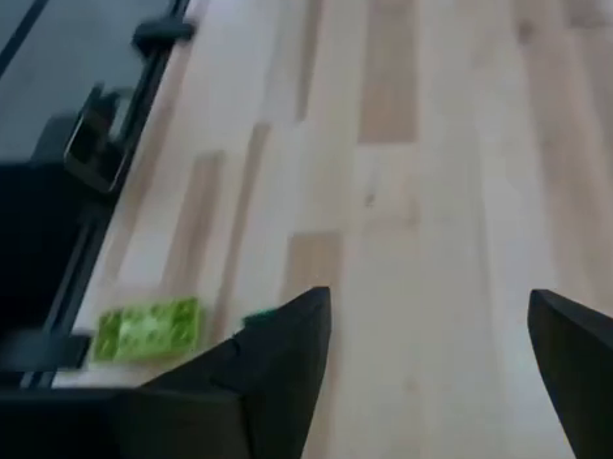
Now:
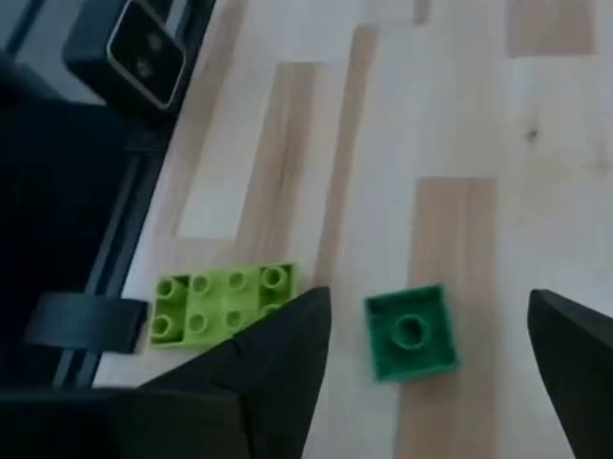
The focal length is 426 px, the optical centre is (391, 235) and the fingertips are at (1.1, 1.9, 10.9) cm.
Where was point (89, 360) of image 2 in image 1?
[45, 379]
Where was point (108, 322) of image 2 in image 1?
[61, 348]
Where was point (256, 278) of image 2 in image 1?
[169, 308]
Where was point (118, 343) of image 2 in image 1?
[68, 363]
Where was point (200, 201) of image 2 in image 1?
[135, 256]
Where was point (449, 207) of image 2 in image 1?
[310, 254]
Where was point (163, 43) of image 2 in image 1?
[107, 146]
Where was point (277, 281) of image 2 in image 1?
[182, 309]
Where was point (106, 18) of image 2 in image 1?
[65, 132]
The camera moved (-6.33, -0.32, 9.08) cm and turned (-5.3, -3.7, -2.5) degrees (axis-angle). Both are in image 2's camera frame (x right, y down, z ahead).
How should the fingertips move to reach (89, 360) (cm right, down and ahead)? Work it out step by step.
In image 1: (45, 379)
Lens distortion: small
Without the rotation = (45, 379) rotated by (5.3, 3.7, 2.5) degrees = (91, 317)
Disparity in y = 317 - 360 = -43 px
Pixels from centre = 317 - 235 = 82 px
Depth = (focal length · move down - pixels from centre · move ahead) / disparity = (426 · (-0.32) - 82 · 9.08) / (-43) = (-136.32 - 744.56) / (-43) = -880.88 / (-43) = 20.5 cm
Right of the camera ≈ -14.7 cm
Down from the camera ≈ 6.1 cm
Offset = (right, down, depth) - fingertips = (-14.7, 6.1, 20.5) - (1.1, 1.9, 10.9) = (-15.8, 4.2, 9.6) cm
Between the fingers? no
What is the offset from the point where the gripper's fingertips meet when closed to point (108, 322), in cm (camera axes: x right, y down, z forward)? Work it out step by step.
In image 1: (61, 348)
Lens distortion: small
Without the rotation = (61, 348) rotated by (5.3, 3.7, 2.5) degrees = (105, 290)
Disparity in y = 290 - 322 = -32 px
Pixels from centre = 290 - 235 = 55 px
Depth = (focal length · move down - pixels from centre · move ahead) / disparity = (426 · (-0.32) - 55 · 9.08) / (-32) = (-136.32 - 499.4) / (-32) = -635.72 / (-32) = 19.9 cm
Right of the camera ≈ -13.4 cm
Down from the camera ≈ 4.1 cm
Offset = (right, down, depth) - fingertips = (-13.4, 4.1, 19.9) - (1.1, 1.9, 10.9) = (-14.5, 2.2, 9.0) cm
Between the fingers? no
